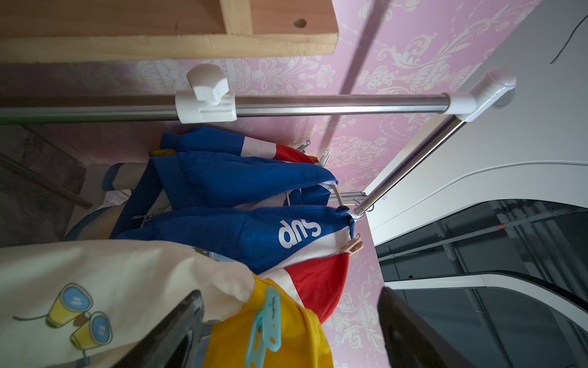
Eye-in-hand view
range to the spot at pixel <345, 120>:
0.559 m.
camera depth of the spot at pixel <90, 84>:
0.369 m.
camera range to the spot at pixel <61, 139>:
0.460 m.
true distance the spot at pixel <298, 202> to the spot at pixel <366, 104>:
0.285 m.
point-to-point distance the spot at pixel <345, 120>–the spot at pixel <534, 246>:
1.973 m.
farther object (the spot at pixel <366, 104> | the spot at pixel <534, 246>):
The spot at pixel <534, 246>.
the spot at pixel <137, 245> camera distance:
0.165 m.
